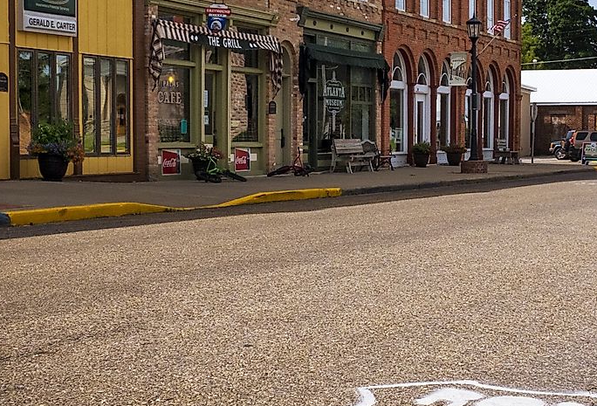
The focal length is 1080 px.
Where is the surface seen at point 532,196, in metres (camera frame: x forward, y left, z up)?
(20.33, -4.45, 0.11)

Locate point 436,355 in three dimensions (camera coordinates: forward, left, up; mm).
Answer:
(5943, -760, -840)

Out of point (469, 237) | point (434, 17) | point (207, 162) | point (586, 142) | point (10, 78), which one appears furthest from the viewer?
point (586, 142)

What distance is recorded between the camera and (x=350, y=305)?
7582 millimetres

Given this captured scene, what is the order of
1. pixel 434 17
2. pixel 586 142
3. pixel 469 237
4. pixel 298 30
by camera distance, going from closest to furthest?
pixel 469 237 < pixel 298 30 < pixel 434 17 < pixel 586 142

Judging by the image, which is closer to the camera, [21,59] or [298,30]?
[21,59]

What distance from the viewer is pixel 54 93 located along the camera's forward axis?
21.4m

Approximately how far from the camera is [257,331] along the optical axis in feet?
21.8

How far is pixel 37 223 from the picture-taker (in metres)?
14.8

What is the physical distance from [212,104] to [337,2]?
6827mm

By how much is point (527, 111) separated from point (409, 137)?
30.0m

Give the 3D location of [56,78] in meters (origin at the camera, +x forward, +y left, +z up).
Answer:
(21.42, 4.65, 2.42)

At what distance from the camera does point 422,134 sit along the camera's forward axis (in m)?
38.5

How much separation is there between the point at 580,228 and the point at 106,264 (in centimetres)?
617

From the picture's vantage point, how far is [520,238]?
1194 cm

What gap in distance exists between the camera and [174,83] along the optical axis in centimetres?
2494

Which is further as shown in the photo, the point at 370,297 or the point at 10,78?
the point at 10,78

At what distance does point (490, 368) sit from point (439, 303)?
6.55ft

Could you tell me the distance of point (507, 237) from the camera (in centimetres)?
1213

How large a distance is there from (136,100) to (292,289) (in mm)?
15832

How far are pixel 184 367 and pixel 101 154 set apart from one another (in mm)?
17293

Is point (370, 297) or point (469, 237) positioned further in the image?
point (469, 237)

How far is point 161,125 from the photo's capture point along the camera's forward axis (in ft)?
80.3
